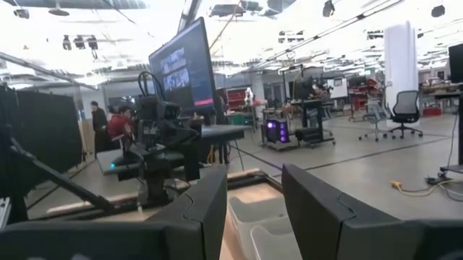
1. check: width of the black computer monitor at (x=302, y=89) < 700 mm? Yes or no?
yes
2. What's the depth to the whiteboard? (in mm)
5804
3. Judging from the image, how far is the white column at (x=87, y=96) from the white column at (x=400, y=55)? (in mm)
6661
